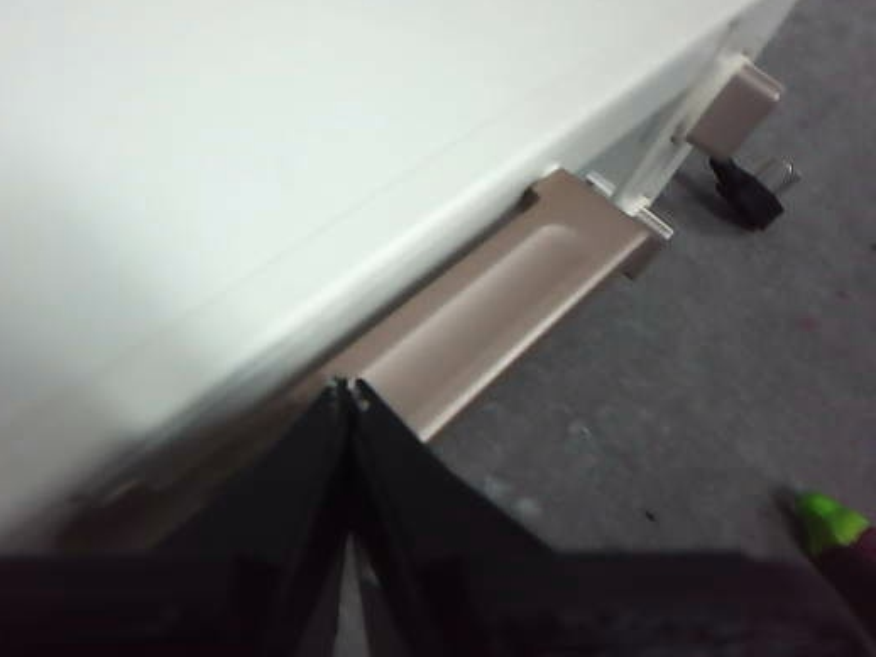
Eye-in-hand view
Prompt: How much space is there between your fingertips and the beige bar handle seen at (x=504, y=303), in cm? Just the number.
Response: 5.0

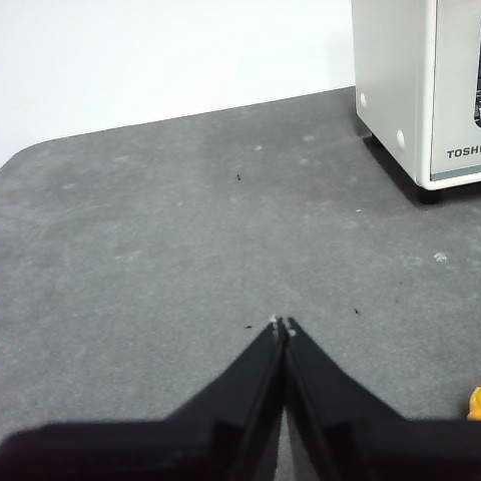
Prompt: How much space is there between your fingertips and the oven seen at (x=477, y=90), in cm? Just the number.
Response: 28.9

